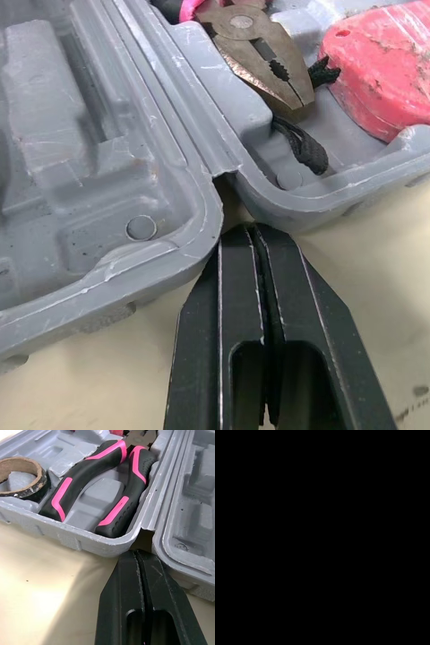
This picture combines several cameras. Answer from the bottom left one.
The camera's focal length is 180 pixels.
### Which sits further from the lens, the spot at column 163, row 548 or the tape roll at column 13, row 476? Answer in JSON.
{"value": "tape roll at column 13, row 476"}

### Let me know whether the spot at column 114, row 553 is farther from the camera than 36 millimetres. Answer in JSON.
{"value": true}

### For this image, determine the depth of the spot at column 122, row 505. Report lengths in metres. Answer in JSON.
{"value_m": 0.100}

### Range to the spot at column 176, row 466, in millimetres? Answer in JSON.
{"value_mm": 126}

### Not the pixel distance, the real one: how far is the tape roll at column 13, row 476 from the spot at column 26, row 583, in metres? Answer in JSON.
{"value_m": 0.073}

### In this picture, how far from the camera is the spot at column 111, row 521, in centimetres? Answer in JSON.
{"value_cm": 9.2}

